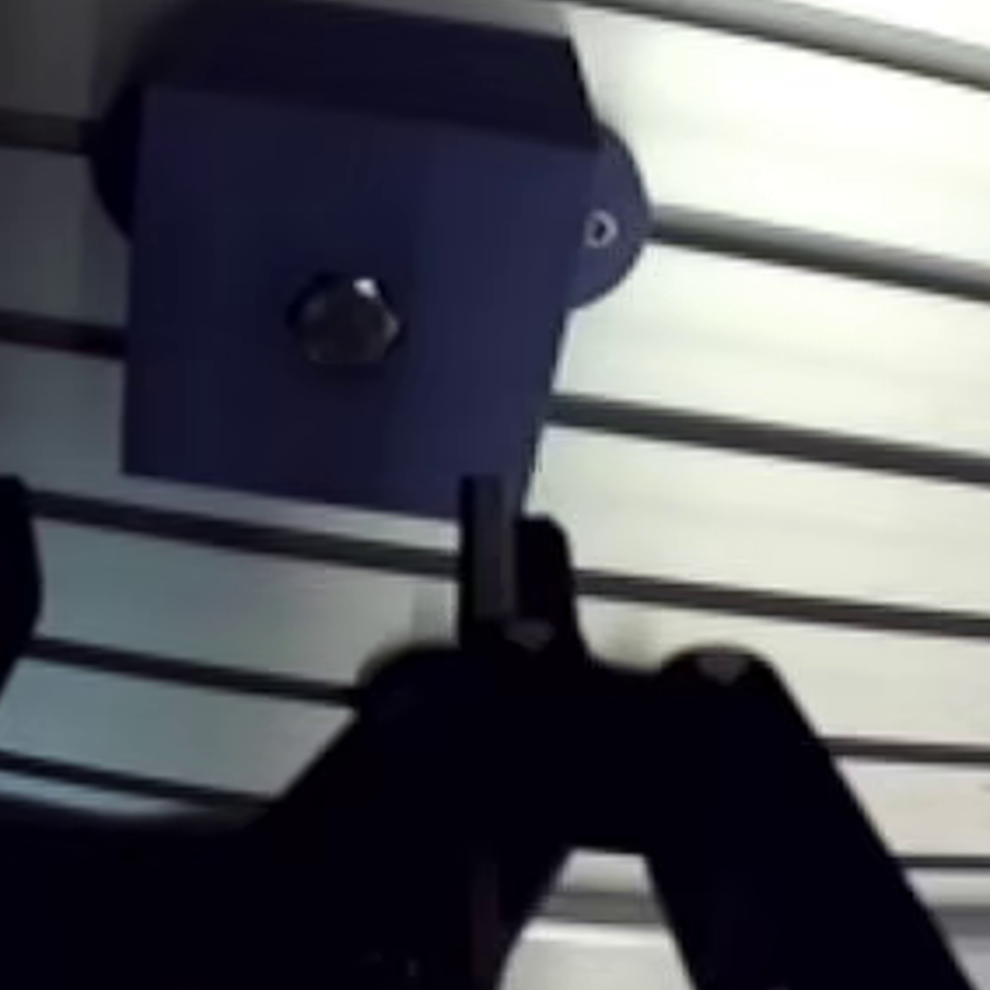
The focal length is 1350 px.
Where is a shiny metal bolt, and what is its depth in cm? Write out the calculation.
Position in the image: (341, 316)
Edge pixels: (292, 321), (400, 321)
Apparent size = 400 - 292 = 108 px
True size ~ 1.8 cm
Depth = focal length * true size / apparent size = 1350 * 1.8 / 108 = 22.5 cm
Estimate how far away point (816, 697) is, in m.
0.364
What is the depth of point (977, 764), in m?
0.382
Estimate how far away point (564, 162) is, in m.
0.211
